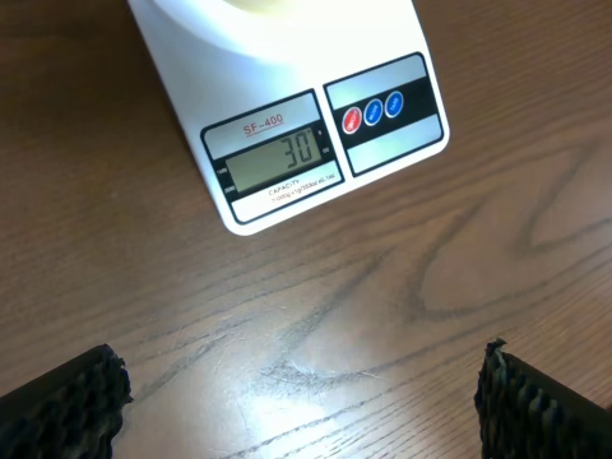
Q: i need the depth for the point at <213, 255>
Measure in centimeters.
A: 24
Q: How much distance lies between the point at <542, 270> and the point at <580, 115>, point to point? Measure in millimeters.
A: 120
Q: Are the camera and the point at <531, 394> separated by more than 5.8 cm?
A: yes
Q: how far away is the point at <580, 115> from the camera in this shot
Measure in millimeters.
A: 307
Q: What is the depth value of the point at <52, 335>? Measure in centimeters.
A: 22
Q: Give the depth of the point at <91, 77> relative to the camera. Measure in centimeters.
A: 22
